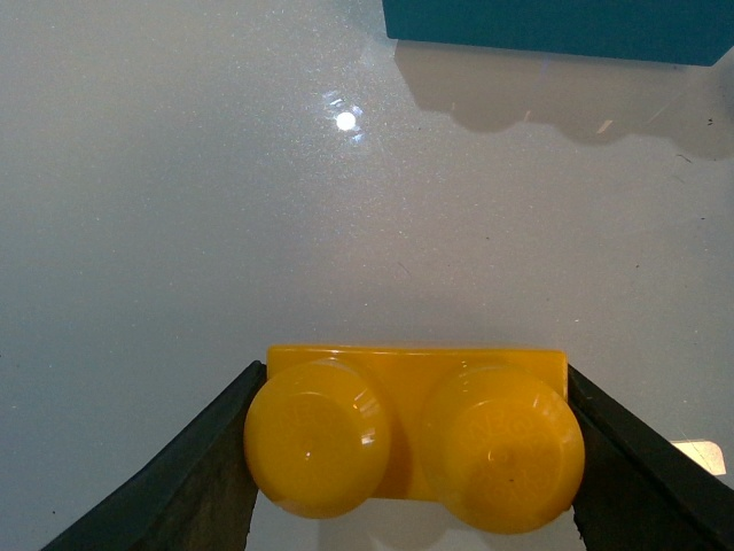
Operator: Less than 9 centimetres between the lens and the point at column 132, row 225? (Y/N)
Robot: N
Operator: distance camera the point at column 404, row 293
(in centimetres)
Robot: Approximately 13.4 centimetres.
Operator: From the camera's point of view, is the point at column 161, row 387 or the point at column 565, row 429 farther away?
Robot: I'd go with the point at column 161, row 387.
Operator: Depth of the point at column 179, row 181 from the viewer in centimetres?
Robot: Estimated at 15.1 centimetres.
